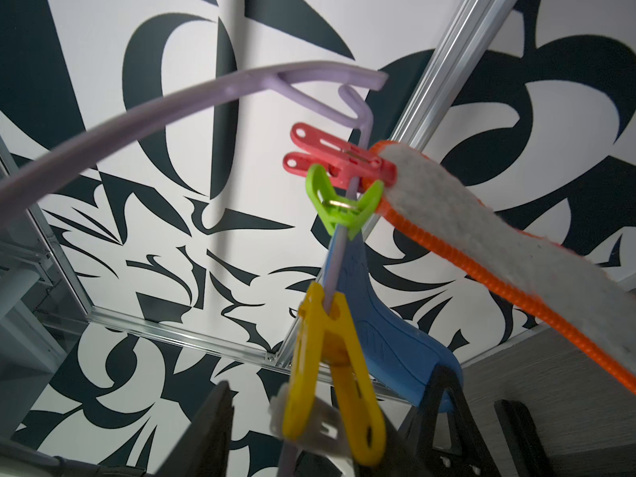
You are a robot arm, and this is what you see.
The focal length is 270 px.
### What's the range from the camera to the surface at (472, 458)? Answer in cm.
That's 21.2 cm.

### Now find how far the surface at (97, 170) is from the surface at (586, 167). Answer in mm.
Looks like 641 mm.

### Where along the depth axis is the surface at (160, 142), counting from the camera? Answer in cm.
Approximately 33.8 cm.

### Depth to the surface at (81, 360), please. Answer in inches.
It's 23.5 in away.

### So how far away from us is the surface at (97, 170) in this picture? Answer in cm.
37.1 cm or so.

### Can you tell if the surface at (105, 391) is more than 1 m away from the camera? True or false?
False.

